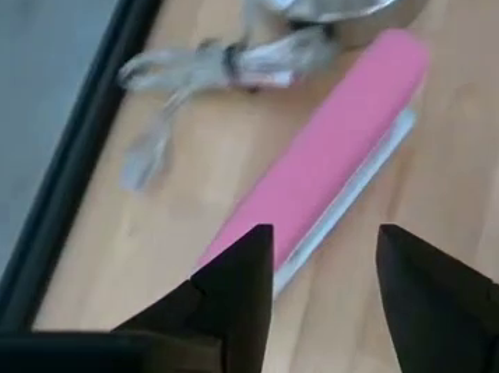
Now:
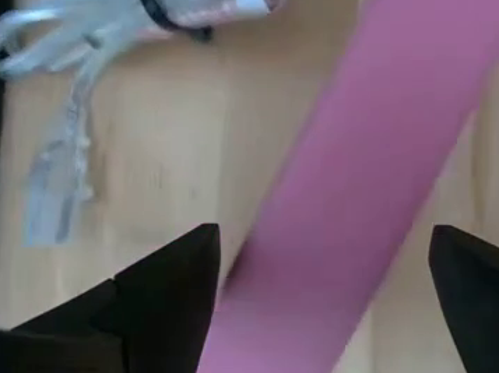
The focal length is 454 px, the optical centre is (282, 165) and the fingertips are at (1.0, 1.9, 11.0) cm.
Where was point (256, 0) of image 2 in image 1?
[285, 78]
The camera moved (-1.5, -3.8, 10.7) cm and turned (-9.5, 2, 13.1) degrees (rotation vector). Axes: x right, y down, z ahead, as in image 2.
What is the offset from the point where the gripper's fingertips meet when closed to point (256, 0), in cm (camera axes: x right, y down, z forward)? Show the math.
Same point in image 1: (285, 78)
Lens distortion: small, but the shift is too small to rely on once the turn is undone
Depth ≈ 13.8 cm
Right of the camera = (x - centre x) · depth / focal length = (256 - 282) · 13.8 / 454 = -0.8 cm
Down from the camera = (y - centre y) · depth / focal length = (0 - 165) · 13.8 / 454 = -5.0 cm
Offset = (right, down, depth) - fingertips = (-0.8, -5.0, 13.8) - (1.0, 1.9, 11.0) = (-1.8, -6.9, 2.8) cm
If I closed now, would that point be between the fingertips? no
